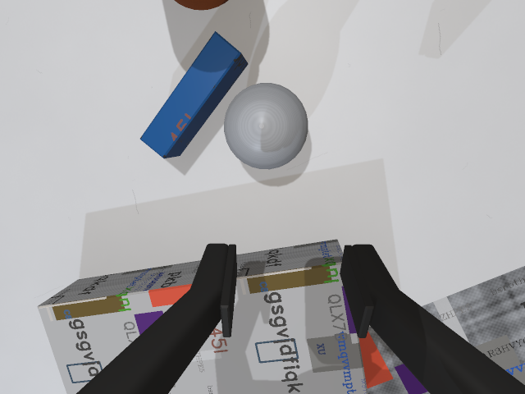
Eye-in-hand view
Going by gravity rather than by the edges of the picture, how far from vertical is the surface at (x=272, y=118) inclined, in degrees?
74

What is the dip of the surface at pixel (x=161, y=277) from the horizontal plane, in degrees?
90

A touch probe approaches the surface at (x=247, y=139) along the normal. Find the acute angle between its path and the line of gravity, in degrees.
25

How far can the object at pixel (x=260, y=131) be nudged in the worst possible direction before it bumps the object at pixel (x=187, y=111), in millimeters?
9

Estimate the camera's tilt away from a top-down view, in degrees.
12

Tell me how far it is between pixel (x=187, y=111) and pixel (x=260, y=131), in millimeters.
40

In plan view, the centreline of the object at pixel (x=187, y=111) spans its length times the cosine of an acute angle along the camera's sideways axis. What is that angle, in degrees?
51

